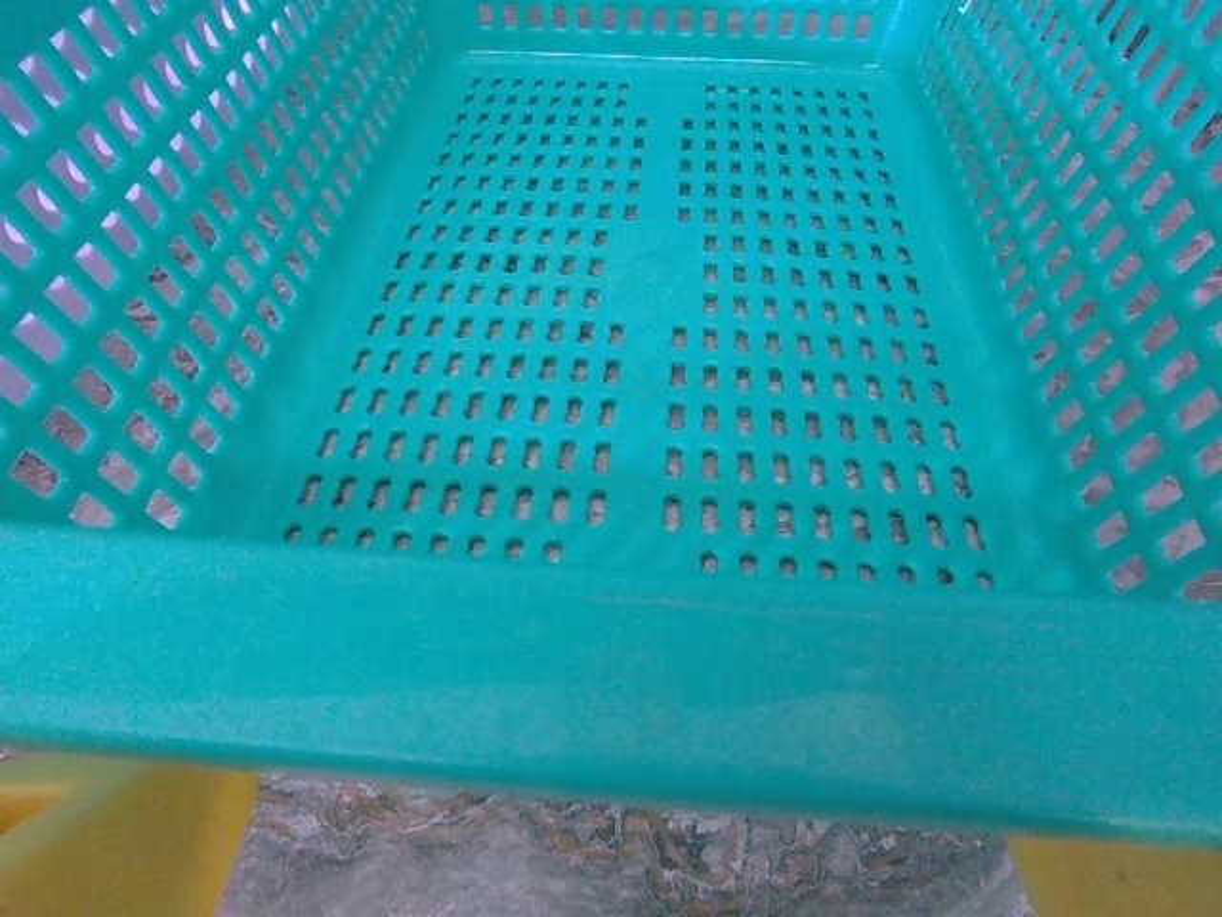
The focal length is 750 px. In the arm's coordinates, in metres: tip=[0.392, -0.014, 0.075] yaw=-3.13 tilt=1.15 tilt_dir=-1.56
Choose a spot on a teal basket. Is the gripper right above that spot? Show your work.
Teal basket: at (676, 402)
Spot straight below the gripper: (622, 741)
Gap right in the image ≈ 0.016 m
Gap up in the image ≈ 0.112 m
Image right, in the arm's axes = (cos(yaw), sin(yaw)) = (cos(-3.13), sin(-3.13)) = (-1.000, -0.012)
Image up, in the arm's axes = (-sin(yaw), cos(yaw)) = (0.012, -1.000)
Move = gap right × image right + gap up × image up = 0.016 × (-1.000, -0.012) + 0.112 × (0.012, -1.000) = (-0.015, -0.112) m
Goal = tip + move = (0.392, -0.014) + (-0.015, -0.112) = (0.377, -0.126) m
Distance to move = √((-0.015)² + (-0.112)²) = 0.113 m
Lined up (within 0.02 m)? 0.113 ≥ 0.02, so no
